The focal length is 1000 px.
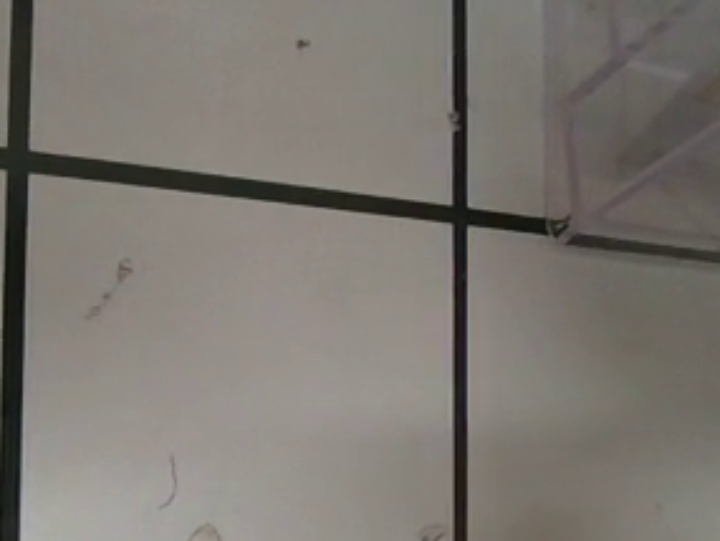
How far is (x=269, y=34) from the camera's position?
204mm

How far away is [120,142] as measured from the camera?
7.19 inches

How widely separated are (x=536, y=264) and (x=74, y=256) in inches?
4.42

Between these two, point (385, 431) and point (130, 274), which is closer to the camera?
point (130, 274)

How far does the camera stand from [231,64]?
198 millimetres

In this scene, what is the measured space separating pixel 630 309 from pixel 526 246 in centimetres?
3.7

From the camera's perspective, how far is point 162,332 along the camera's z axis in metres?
0.18

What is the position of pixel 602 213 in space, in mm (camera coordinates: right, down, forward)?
(58, -13, 252)

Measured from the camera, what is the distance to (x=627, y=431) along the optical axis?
0.25 meters

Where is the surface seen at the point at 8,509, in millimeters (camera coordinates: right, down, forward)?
(-60, 41, 163)

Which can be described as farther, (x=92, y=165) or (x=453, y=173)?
(x=453, y=173)

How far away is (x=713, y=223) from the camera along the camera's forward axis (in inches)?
10.85

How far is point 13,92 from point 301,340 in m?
0.07

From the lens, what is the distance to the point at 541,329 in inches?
9.39

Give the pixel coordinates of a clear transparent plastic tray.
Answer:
(640, 11)

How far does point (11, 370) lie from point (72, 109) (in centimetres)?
4.8

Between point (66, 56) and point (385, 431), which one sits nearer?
point (66, 56)

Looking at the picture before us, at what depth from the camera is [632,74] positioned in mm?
263
